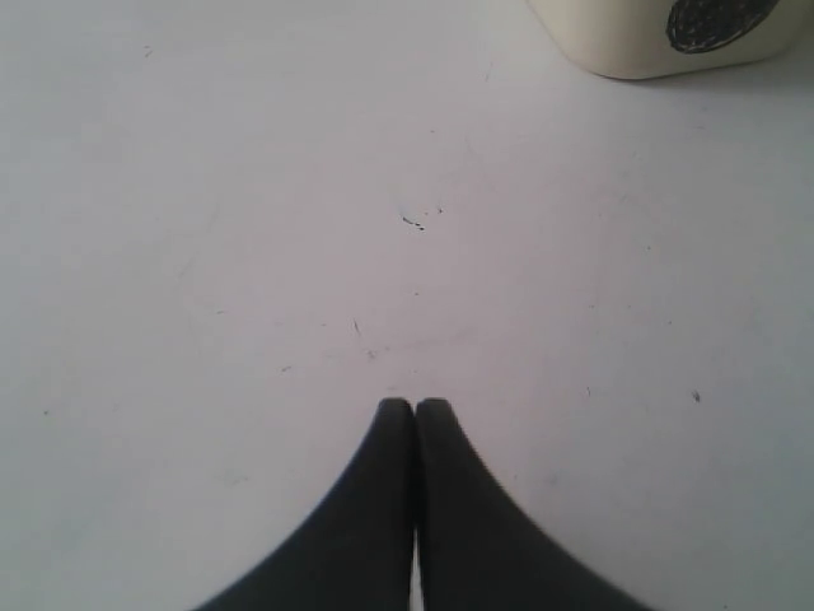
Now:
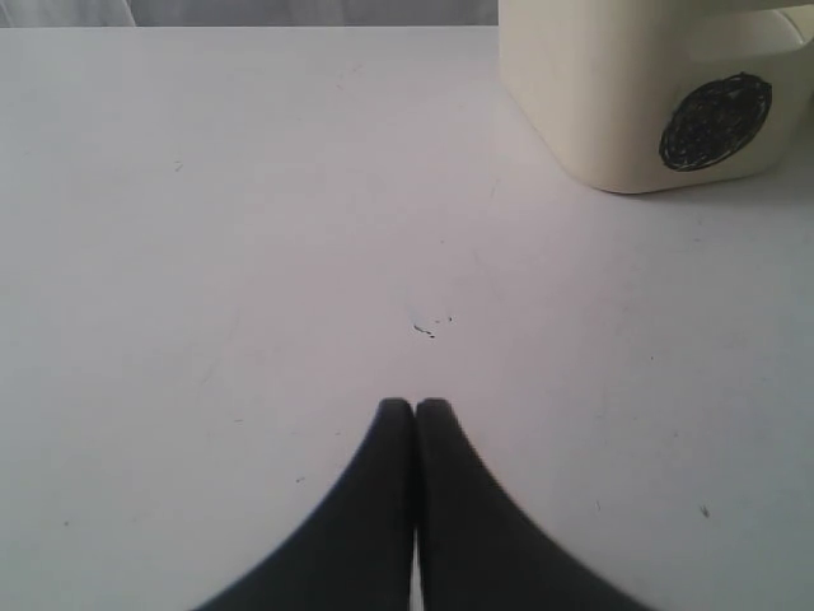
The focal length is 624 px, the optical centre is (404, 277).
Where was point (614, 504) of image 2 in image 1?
[605, 392]
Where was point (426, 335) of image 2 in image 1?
[415, 227]
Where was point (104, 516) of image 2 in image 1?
[83, 408]
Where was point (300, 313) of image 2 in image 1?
[282, 207]
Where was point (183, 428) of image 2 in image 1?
[162, 322]
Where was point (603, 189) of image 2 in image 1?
[603, 74]
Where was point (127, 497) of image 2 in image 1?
[106, 389]
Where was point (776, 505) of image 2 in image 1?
[770, 392]
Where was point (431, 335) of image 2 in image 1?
[420, 227]
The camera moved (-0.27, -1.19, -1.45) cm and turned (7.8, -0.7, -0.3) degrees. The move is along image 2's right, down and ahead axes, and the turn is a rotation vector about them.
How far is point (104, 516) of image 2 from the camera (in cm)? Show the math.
Same point in image 1: (83, 408)
Lens distortion: small
Without the rotation = (83, 408) rotated by (-7.8, 0.7, 0.3) degrees = (79, 497)
Shift in x = 79 - 104 = -25 px
Pixels from centre = 79 - 404 = -325 px
Depth = (focal length * move right - pixels from centre * move ahead) / shift = (624 * (-0.27) - (-325) * (-1.45)) / (-25) = (-168.48 - 471.25) / (-25) = -639.73 / (-25) = 25.6 cm
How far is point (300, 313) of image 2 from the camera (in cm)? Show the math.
Same point in image 1: (282, 207)
Lens distortion: small
Without the rotation = (282, 207) rotated by (-7.8, 0.7, 0.3) degrees = (291, 292)
Shift in y = 292 - 313 = -21 px
Pixels from centre = 292 - 277 = 15 px
Depth = (focal length * move down - pixels from centre * move ahead) / shift = (624 * (-1.19) - 15 * (-1.45)) / (-21) = (-742.56 - (-21.75)) / (-21) = -720.81 / (-21) = 34.3 cm
